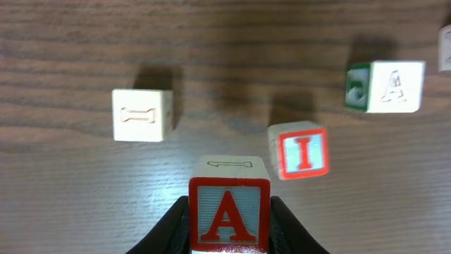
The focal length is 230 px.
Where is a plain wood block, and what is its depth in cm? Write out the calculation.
Position in the image: (141, 115)
Opposite edges: (142, 89), (142, 141)
Span in pixels = 141 - 89 = 52 px
Real span ≈ 3.0 cm
Distance = focal length * real span / span in pixels = 230 * 3.0 / 52 = 13.3 cm
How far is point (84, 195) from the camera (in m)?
0.17
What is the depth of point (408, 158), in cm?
17.1
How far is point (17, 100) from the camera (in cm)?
16.1
